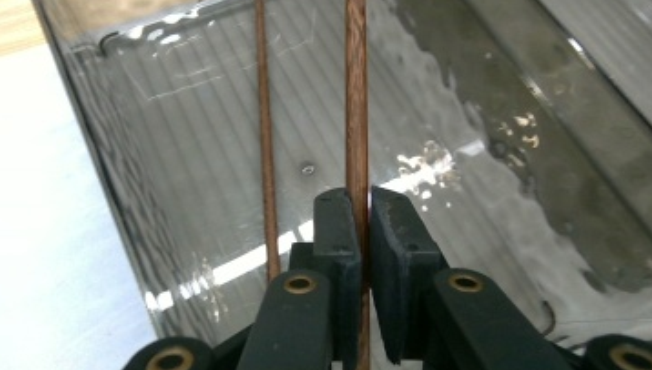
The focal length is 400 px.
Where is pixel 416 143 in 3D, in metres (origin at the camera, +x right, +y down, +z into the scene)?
(0.050, -0.023, 0.222)

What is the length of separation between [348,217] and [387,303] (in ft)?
0.06

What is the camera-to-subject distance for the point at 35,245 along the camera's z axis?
0.622 ft

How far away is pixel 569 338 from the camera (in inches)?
7.40

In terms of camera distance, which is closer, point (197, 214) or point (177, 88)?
point (197, 214)

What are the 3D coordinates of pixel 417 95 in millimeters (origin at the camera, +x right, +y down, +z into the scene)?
(54, -53, 234)

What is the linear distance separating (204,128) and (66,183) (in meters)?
0.07

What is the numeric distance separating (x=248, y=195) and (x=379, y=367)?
104 millimetres

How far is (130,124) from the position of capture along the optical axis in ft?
0.70

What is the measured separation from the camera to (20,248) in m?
0.19

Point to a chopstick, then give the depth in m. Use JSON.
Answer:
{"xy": [356, 112], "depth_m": 0.094}

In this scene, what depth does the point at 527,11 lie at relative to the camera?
0.17 m

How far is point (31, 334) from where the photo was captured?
0.17 meters

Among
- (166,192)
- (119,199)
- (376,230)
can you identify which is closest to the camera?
(376,230)

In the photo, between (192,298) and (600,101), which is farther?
(192,298)

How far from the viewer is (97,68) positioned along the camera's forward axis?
213mm

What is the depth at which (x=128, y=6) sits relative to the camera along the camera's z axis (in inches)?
9.02

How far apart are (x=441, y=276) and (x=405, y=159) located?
0.15 meters
